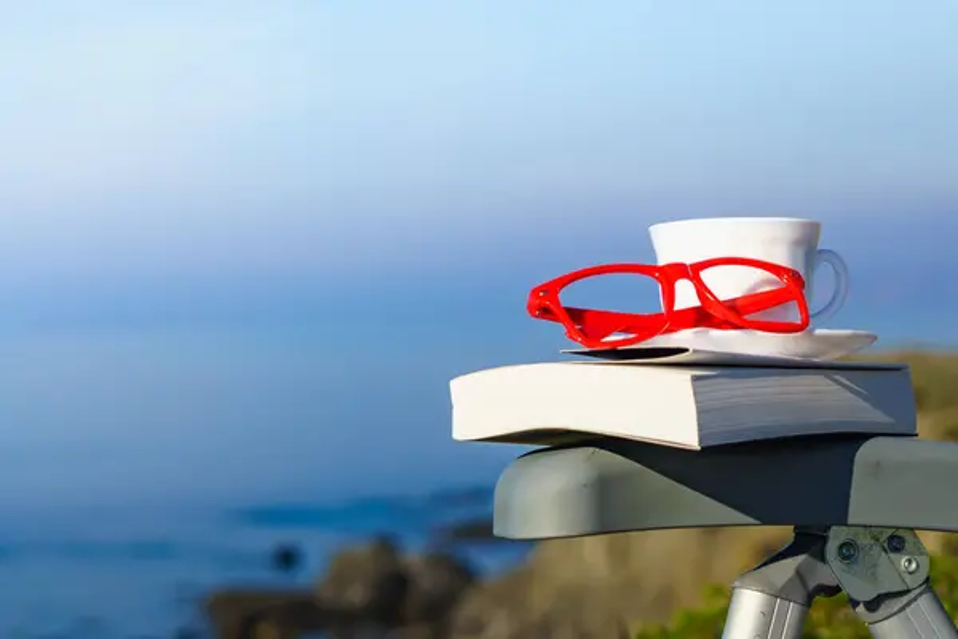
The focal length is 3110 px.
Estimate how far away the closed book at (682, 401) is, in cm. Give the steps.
Edge pixels: (452, 404), (914, 407)
True size ≈ 21.2 cm
Apparent size = √((914 - 452)² + (407 - 404)²) = 462 px
Depth = focal length × true size / apparent size = 3110 × 21.2 / 462 = 142.7 cm
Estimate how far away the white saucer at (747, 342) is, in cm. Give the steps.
Edge pixels: (581, 351), (858, 351)
True size ≈ 13.0 cm
Apparent size = 858 - 581 = 277 px
Depth = focal length × true size / apparent size = 3110 × 13.0 / 277 = 146.0 cm
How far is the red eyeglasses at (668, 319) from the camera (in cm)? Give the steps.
Edge pixels: (526, 310), (805, 294)
True size ≈ 13.3 cm
Apparent size = √((805 - 526)² + (310 - 294)²) = 279 px
Depth = focal length × true size / apparent size = 3110 × 13.3 / 279 = 148.3 cm
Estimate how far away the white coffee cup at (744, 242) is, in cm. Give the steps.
Edge pixels: (649, 233), (848, 277)
True size ≈ 9.7 cm
Apparent size = √((848 - 649)² + (277 - 233)²) = 204 px
Depth = focal length × true size / apparent size = 3110 × 9.7 / 204 = 147.9 cm
